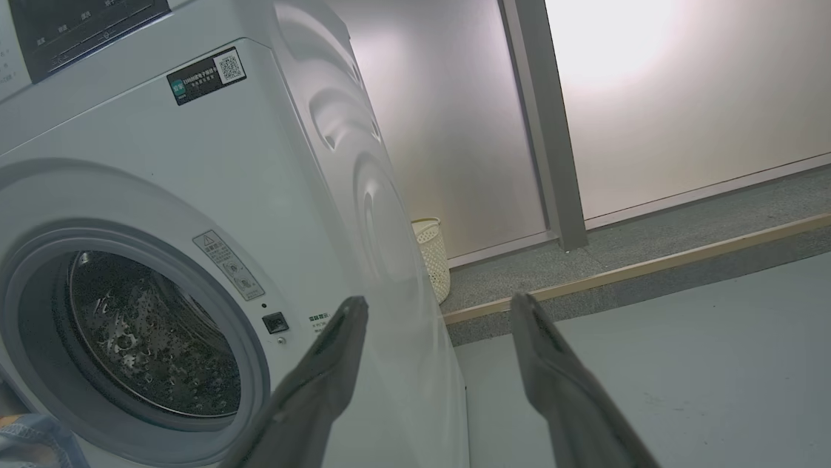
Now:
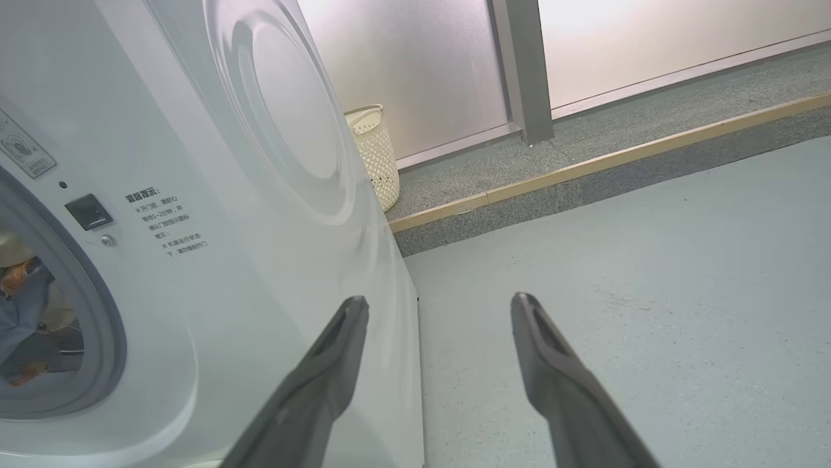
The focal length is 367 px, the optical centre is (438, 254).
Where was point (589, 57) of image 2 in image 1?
[617, 176]
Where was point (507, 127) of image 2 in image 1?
[546, 235]
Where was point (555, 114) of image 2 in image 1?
[588, 224]
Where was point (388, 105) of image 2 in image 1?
[444, 217]
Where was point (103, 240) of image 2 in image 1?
[279, 340]
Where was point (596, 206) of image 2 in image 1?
[630, 310]
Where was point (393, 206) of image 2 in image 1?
[444, 301]
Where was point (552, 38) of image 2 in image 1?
[584, 162]
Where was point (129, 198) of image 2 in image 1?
[310, 318]
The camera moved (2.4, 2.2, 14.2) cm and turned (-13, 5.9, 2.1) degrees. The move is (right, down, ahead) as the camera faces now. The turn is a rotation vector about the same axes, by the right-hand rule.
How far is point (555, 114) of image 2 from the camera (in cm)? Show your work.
Same point in image 1: (588, 224)
Lens distortion: small
Corrected for the turn = (588, 224) rotated by (13, -5.9, -2.1) degrees = (549, 135)
Parallax in y = 135 - 114 = 21 px
Pixels from centre = 135 - 254 = -119 px
Depth = (focal length · move down - pixels from centre · move ahead) / parallax = (367 · 2.2 - (-119) · 14.2) / 21 = (807.4 - (-1689.8)) / 21 = 2497.2 / 21 = 118.9 cm
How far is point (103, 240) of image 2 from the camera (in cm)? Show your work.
Same point in image 1: (279, 340)
Lens distortion: too large to triangulate
Depth by eye ≈ 25.9 cm
